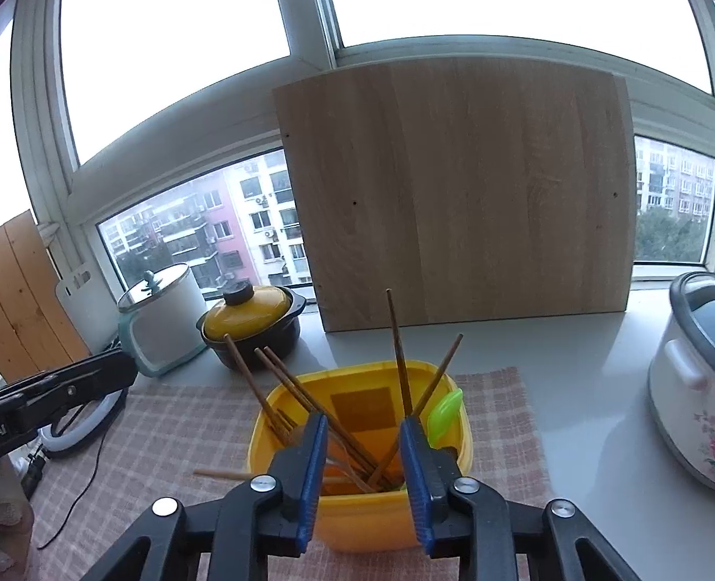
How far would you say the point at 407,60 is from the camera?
0.376 meters

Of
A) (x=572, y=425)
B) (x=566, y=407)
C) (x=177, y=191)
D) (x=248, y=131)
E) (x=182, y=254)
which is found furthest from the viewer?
(x=182, y=254)

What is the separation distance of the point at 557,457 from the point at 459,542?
0.990 feet

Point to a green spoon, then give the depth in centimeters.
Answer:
(444, 411), 19.5 centimeters

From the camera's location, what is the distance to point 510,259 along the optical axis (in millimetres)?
461

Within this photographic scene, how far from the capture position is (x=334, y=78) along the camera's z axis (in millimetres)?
401

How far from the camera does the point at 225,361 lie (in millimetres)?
494

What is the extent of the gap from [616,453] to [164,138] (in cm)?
83.6

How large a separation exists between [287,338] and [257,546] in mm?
457

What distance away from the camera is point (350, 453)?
0.236m

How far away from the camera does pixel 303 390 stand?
0.794 feet

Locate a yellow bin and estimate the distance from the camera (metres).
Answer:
(362, 525), 0.172 metres

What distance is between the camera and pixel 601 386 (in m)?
0.329

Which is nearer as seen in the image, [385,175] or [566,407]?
[566,407]

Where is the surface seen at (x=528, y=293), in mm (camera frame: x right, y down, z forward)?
(274, -3, 474)

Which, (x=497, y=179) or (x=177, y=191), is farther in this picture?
(x=177, y=191)

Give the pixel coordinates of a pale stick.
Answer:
[218,475]

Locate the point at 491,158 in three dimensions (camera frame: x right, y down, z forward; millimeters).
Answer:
(187, -193, 412)

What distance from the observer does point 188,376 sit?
0.516 meters

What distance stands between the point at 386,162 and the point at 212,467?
470mm
